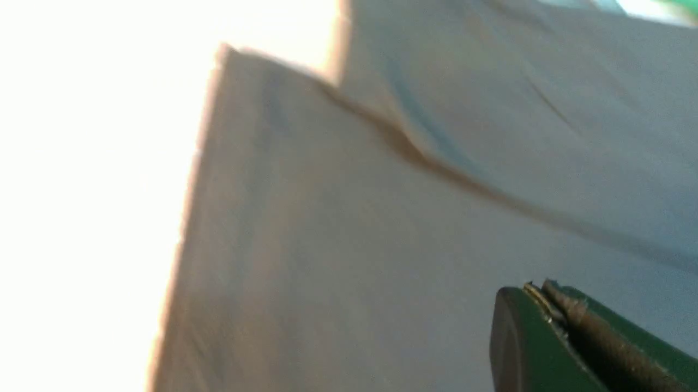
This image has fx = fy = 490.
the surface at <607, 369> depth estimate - 8.9 cm.
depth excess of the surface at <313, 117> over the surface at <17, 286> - 4.1 cm.
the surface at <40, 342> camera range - 20.2 cm.
